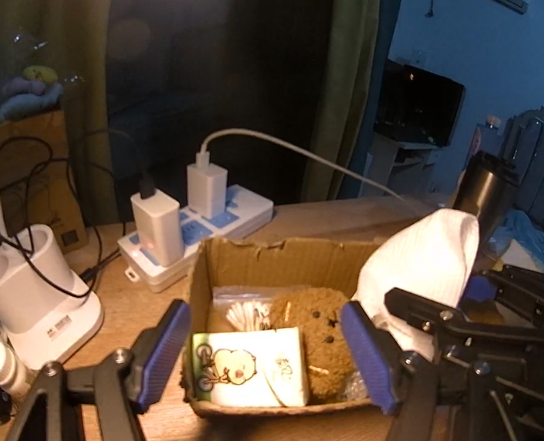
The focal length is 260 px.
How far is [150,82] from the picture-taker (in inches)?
18.91

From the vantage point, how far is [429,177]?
1675 millimetres

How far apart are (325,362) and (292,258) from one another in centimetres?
9.6

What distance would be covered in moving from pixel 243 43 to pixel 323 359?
0.743 metres

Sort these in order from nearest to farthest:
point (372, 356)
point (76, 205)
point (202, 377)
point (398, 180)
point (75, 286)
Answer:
point (372, 356)
point (202, 377)
point (75, 286)
point (76, 205)
point (398, 180)

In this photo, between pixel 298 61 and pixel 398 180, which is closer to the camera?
pixel 298 61

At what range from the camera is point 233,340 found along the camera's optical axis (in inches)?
5.28

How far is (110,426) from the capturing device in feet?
0.128

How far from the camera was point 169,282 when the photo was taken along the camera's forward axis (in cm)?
23.1

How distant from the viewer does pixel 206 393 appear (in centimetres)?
11.7

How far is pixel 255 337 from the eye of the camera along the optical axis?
0.134 metres

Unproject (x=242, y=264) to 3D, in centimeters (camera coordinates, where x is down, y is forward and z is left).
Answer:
(3.6, 21.1, 2.4)

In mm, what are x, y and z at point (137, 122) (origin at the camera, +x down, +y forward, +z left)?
(-230, 505, 302)

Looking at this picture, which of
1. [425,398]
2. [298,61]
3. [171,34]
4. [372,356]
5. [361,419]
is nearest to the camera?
[425,398]

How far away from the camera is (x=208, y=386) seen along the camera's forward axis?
0.391 ft

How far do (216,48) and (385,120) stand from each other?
49.49 inches

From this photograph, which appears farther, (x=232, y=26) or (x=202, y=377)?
(x=232, y=26)

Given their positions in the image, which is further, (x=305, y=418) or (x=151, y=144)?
(x=151, y=144)

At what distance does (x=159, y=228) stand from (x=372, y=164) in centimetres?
109.6

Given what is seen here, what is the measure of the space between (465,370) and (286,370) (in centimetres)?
9.1

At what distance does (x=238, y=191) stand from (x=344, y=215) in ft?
0.549

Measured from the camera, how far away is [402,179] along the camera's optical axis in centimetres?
138.6

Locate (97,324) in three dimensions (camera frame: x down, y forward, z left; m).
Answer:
(0.088, 0.174, 0.151)
